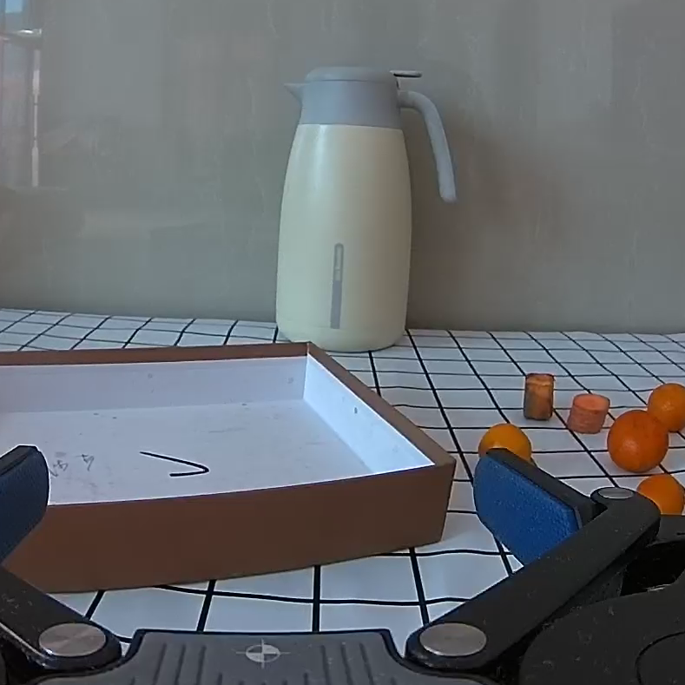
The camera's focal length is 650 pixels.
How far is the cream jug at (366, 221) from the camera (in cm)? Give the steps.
Real span ≈ 26.8 cm
Endpoints: (359, 349), (375, 70)
Span in the image = √((375 − 359)² + (349 − 70)²) = 279 px
Distance = focal length × real span / span in the image = 650 × 26.8 / 279 = 62.4 cm
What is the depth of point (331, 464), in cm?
39.1
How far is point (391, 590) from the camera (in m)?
0.271
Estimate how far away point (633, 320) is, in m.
0.708
